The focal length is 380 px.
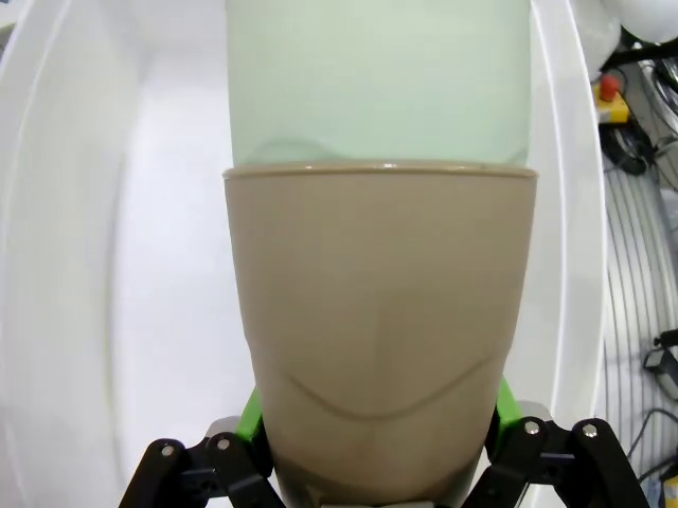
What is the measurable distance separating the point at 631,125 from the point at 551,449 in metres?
0.857

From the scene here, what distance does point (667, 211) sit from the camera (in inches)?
22.98

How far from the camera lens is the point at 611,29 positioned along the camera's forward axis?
34.8cm

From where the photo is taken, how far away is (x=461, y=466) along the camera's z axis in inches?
3.61

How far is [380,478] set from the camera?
0.083 meters

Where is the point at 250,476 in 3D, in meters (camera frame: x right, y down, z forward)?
(-0.022, 0.052, 0.081)

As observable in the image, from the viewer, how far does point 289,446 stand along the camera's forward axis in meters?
0.089

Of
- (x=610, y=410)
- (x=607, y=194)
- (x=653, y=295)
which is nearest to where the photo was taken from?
(x=610, y=410)

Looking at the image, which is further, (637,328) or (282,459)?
(637,328)

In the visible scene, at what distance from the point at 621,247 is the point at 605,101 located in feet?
0.944

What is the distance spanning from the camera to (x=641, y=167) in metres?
0.610

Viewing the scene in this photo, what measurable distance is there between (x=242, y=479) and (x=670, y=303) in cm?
76.5

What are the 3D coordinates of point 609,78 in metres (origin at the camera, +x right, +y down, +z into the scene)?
(0.522, -0.352, 0.552)

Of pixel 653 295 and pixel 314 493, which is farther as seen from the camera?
pixel 653 295

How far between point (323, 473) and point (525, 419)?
5.8cm

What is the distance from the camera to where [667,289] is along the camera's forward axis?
1.715 feet

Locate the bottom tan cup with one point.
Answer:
(376,319)

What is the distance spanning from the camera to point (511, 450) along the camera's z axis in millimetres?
83
